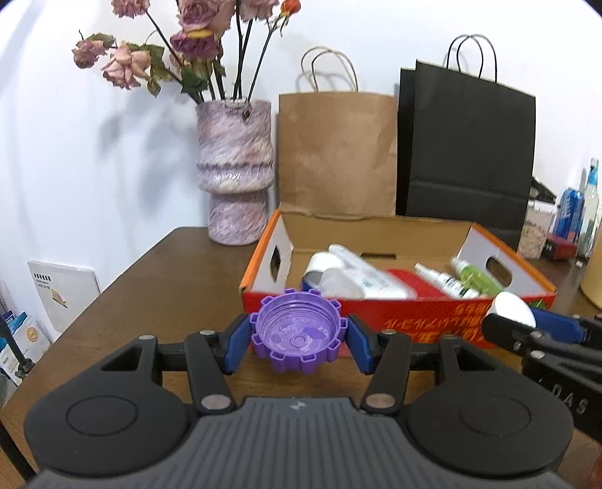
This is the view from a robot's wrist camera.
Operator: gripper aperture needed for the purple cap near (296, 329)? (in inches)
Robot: 2 inches.
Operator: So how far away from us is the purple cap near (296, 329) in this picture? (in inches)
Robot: 6 inches.
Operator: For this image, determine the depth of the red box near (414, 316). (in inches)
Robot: 9 inches.
